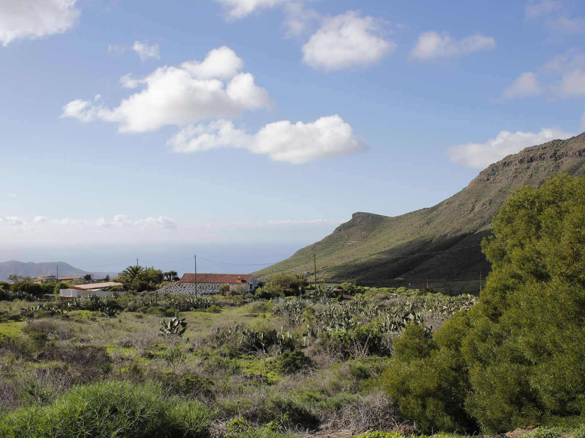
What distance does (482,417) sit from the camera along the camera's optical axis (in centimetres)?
668

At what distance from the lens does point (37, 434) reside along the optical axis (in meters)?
4.12

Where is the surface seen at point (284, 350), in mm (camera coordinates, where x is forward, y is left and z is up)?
(12869, 309, -4767)

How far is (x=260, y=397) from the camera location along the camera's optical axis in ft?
25.3

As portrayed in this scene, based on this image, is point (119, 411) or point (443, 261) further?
point (443, 261)

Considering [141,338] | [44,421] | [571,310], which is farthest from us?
[141,338]

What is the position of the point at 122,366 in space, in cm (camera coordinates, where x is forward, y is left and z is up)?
(911, 440, -383)

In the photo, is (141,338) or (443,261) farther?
(443,261)

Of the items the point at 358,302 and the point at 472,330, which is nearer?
the point at 472,330

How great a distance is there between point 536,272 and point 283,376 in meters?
6.86

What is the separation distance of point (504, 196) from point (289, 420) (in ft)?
238

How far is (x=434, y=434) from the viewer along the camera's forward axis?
639 centimetres

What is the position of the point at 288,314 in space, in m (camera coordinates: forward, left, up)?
(21.26, 0.24, -5.72)

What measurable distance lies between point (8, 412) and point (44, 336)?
23.8ft

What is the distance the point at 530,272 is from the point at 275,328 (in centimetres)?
1059

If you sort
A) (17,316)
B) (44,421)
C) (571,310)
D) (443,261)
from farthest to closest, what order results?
(443,261) → (17,316) → (571,310) → (44,421)

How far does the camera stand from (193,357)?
11.2 m

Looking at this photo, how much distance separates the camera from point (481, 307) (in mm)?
8511

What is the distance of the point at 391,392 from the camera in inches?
306

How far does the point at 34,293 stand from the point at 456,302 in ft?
132

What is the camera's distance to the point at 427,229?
72.9m

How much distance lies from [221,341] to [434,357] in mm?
8323

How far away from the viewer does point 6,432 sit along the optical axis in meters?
4.14
